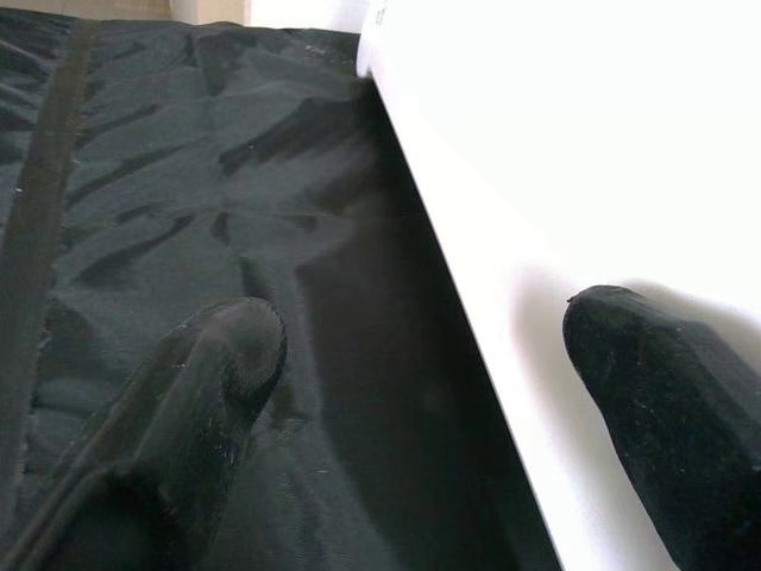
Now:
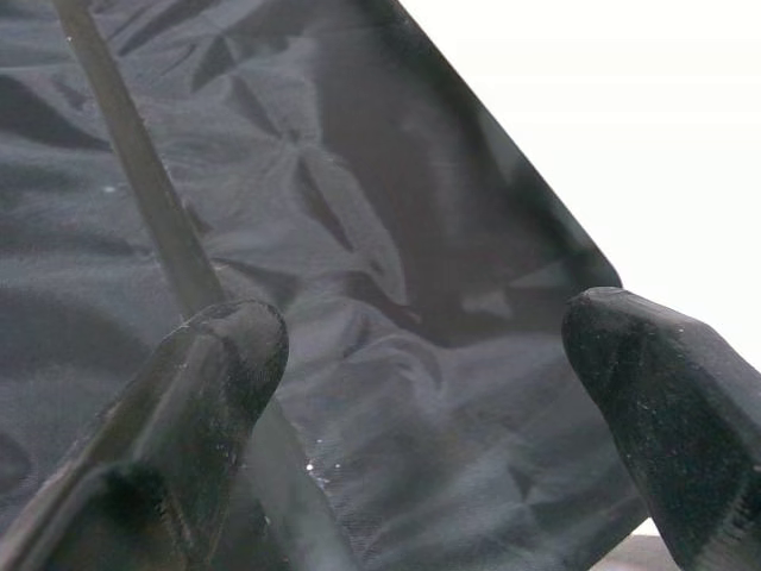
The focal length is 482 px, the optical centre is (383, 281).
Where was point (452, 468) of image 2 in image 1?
out of view
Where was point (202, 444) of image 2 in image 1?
on the gripper
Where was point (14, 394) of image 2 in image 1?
out of view
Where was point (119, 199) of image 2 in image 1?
out of view
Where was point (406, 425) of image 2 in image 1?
out of view
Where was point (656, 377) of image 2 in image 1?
on the gripper
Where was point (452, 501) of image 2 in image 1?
out of view
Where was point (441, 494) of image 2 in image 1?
out of view
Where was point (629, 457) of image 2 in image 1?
on the gripper
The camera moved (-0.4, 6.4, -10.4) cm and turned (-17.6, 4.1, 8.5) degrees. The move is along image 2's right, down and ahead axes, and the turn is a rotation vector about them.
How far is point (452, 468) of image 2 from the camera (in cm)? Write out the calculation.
In image 1: out of view, so can't triangulate
Depth ≈ 18.4 cm
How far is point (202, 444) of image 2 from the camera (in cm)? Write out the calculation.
In image 1: it moves with the camera, so can't triangulate
Depth ≈ 6.6 cm
